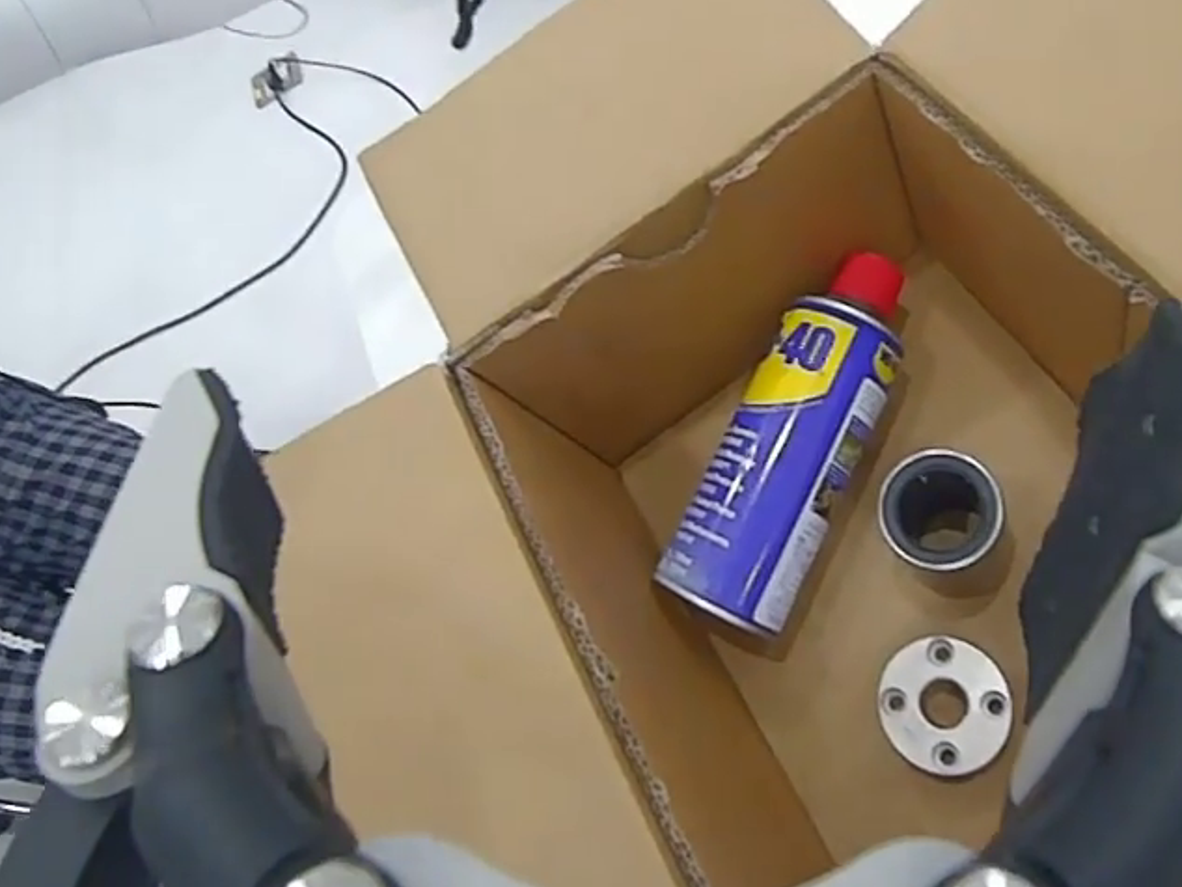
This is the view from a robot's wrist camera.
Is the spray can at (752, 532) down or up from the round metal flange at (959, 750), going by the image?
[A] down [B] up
B

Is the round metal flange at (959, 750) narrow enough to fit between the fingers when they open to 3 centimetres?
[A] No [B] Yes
A

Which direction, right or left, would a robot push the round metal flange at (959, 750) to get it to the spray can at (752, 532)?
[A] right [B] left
B

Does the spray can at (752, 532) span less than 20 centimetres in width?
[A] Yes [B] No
A

